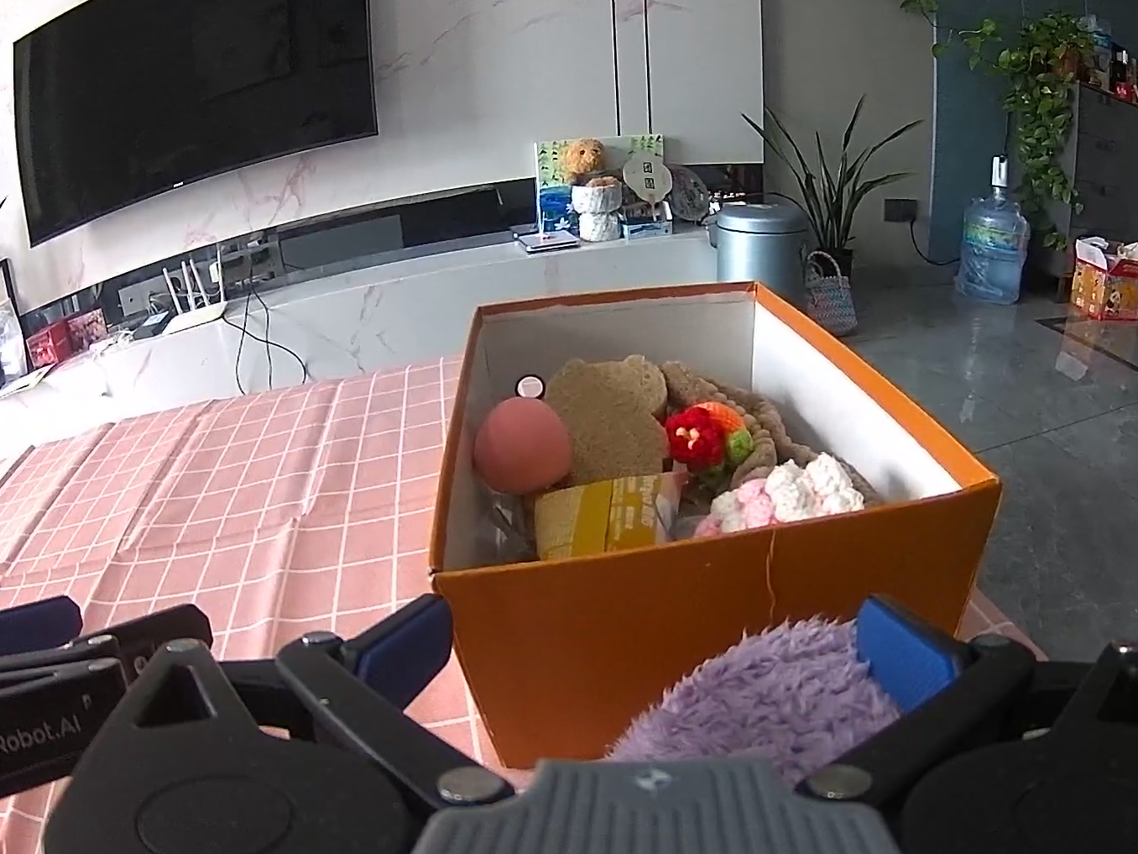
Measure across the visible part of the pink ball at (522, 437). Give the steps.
Real size ≈ 5.0 cm
Edge pixels: (522, 397), (522, 494)
Apparent size = 494 - 397 = 97 px
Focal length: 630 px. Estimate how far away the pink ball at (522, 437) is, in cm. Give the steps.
Depth = focal length * real size / apparent size = 630 * 5.0 / 97 = 32.5 cm
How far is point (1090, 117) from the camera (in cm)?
178.7
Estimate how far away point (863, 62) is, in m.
1.79
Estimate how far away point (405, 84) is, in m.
1.44
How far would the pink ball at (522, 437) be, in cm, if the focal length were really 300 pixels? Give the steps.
Depth = focal length * real size / apparent size = 300 * 5.0 / 97 = 15.5 cm
